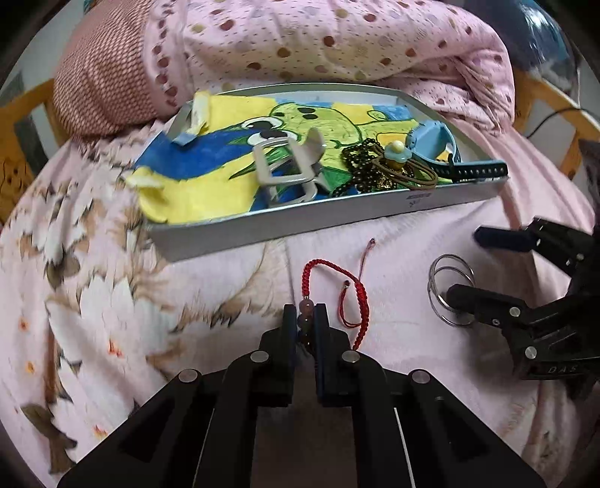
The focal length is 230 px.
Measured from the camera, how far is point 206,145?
21.9 centimetres

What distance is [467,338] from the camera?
109 mm

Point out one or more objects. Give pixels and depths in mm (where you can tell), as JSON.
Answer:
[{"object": "floral sheet", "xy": [94, 282]}, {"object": "grey tray", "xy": [338, 220], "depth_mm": 148}, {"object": "blue watch", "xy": [439, 139], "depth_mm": 180}, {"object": "pink dotted quilt", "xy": [338, 38]}, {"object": "red braided bracelet", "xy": [360, 300]}, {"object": "checked pillow", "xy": [98, 83]}]

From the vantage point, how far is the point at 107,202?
0.168m

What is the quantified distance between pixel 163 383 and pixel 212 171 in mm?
174

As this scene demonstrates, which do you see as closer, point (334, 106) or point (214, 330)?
point (214, 330)

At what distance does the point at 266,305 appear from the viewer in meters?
0.121

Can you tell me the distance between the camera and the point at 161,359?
94 millimetres

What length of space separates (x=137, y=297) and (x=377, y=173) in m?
0.199

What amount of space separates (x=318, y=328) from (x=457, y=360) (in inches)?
3.52

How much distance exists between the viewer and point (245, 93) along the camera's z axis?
0.259m

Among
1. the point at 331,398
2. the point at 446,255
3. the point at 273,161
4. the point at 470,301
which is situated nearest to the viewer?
the point at 331,398

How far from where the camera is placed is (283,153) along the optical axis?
0.680 feet

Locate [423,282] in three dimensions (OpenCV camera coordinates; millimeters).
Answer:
(78, 19, 132)

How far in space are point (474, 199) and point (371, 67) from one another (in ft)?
0.832

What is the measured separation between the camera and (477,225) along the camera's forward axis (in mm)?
161

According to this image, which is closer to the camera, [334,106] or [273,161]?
[273,161]

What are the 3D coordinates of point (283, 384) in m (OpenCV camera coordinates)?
(-0.006, 0.043, 0.066)
